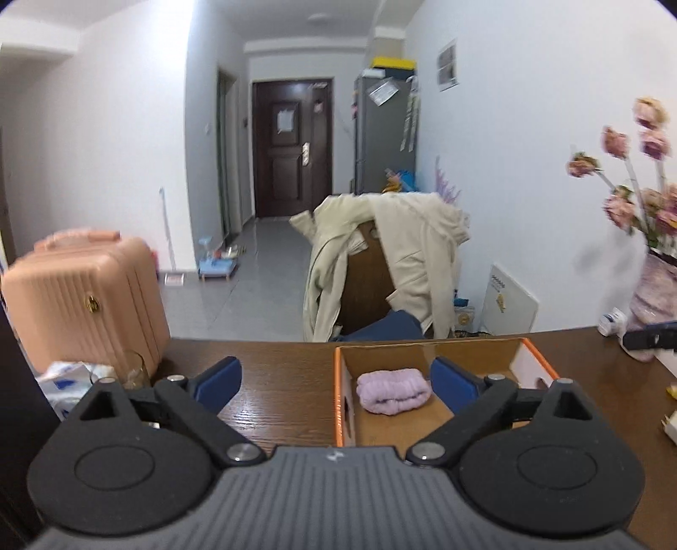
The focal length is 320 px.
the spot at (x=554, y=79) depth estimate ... 30 in
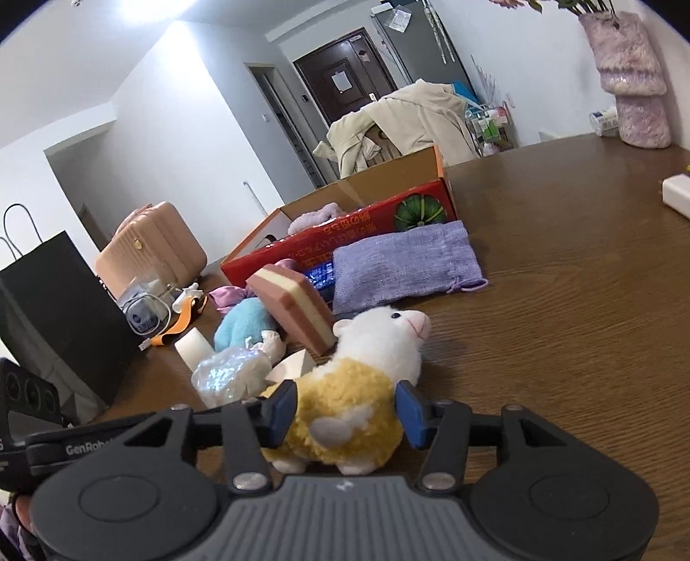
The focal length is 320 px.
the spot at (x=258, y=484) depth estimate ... 2 in
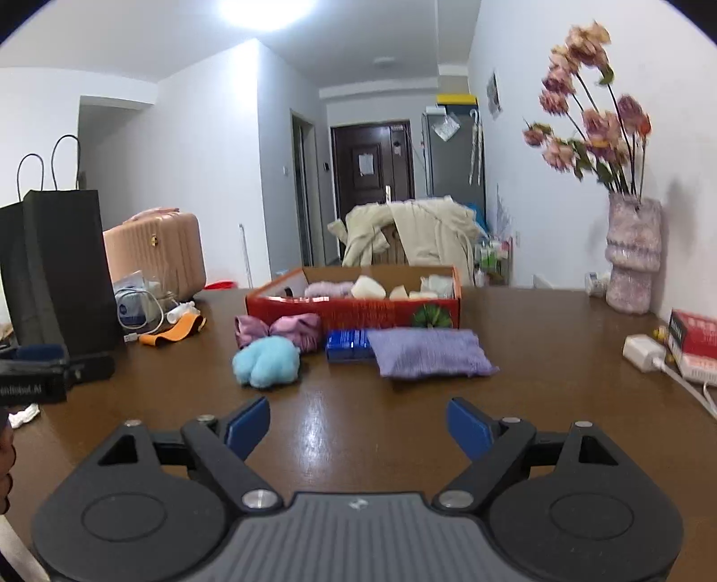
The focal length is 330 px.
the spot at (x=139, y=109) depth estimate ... 101 in
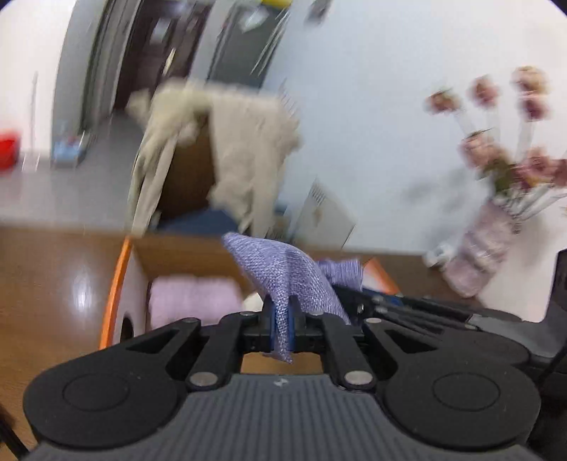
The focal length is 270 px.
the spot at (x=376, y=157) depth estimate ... 40 in
